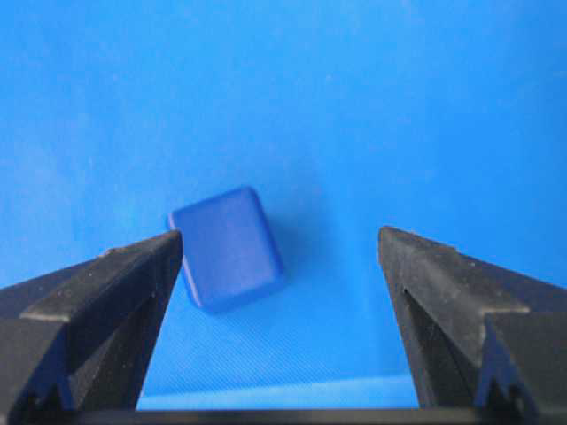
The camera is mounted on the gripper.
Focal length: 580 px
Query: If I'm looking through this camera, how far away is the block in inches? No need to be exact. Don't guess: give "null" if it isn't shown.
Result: 9 inches
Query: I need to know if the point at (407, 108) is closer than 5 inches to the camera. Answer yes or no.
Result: no
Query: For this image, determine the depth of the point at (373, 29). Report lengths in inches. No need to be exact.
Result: 12 inches
